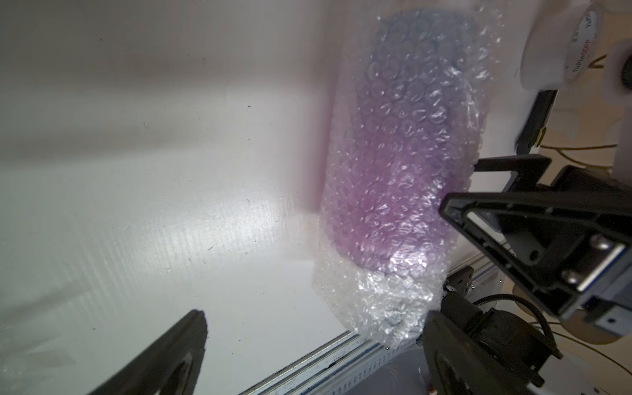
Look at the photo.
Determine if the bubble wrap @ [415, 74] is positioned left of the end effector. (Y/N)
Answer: N
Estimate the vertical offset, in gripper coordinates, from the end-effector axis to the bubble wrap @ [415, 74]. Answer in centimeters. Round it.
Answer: 9 up
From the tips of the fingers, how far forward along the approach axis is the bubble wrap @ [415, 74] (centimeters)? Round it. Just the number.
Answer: 10
